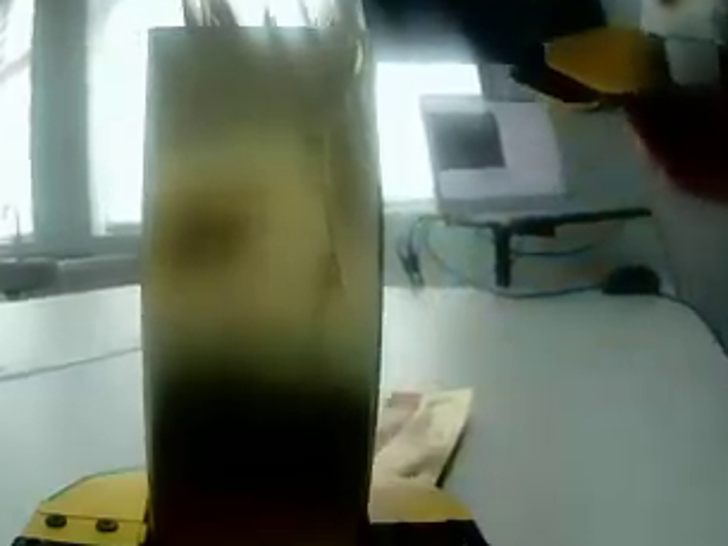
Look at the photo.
<question>the spot at pixel (428, 323) further than 300 millimeters from cam</question>
<answer>yep</answer>
<question>the spot at pixel (130, 189) further than 3000 millimeters from cam</question>
<answer>nope</answer>
<question>the spot at pixel (440, 182) further than 1800 millimeters from cam</question>
<answer>nope</answer>
